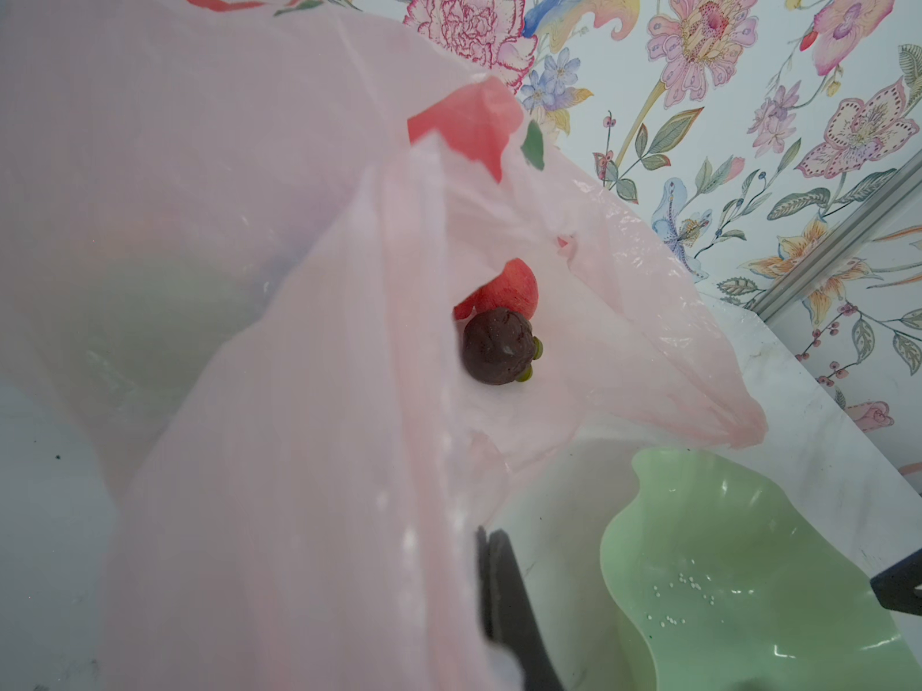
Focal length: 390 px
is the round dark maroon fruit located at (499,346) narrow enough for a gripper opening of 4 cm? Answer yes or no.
no

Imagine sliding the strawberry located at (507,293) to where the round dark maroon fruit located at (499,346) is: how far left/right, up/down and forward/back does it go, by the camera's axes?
left 0.7 cm, down 4.0 cm, back 3.1 cm

